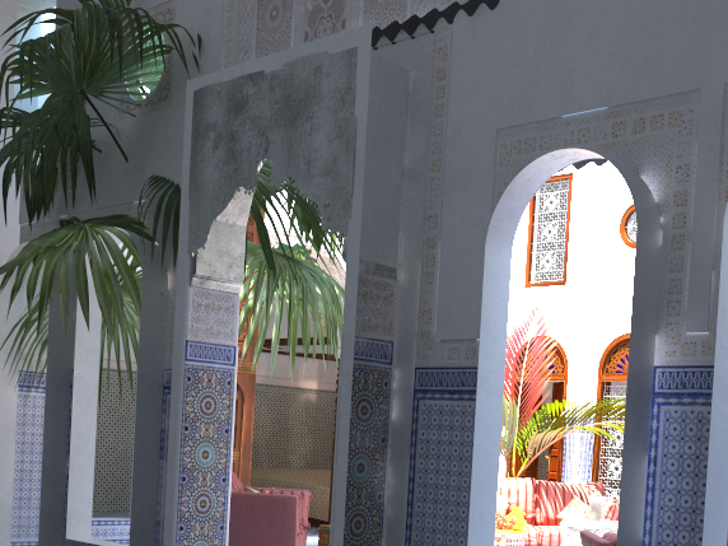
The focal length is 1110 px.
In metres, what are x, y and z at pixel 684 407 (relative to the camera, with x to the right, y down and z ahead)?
(1.03, 0.42, 3.52)

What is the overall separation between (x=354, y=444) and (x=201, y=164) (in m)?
1.56

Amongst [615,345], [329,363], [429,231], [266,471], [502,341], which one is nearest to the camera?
[502,341]

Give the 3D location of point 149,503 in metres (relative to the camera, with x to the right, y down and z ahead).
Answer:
(-1.10, 1.17, 5.67)

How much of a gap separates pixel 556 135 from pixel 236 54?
2094 mm

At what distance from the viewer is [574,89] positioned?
13.3 feet

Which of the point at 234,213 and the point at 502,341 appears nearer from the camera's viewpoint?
the point at 502,341

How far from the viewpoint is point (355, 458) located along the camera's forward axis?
4389mm

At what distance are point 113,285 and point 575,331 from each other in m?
4.88

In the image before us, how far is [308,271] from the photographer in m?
5.86

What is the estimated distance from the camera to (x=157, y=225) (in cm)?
579

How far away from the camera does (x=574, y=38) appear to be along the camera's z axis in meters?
4.10

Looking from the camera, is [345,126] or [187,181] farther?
[187,181]

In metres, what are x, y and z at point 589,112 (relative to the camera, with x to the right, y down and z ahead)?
(0.79, -0.55, 4.01)

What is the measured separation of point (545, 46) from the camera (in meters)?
4.20

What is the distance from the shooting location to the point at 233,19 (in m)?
5.71

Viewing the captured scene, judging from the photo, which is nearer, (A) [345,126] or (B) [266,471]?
(A) [345,126]

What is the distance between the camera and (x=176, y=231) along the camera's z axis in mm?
5713

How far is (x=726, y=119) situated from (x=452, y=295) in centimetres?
125

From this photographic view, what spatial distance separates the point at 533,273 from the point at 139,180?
491 centimetres

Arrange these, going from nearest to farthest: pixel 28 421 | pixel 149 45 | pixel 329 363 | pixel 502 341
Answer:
pixel 502 341 → pixel 149 45 → pixel 28 421 → pixel 329 363

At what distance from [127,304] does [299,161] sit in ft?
9.67

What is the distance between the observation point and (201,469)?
5179 mm
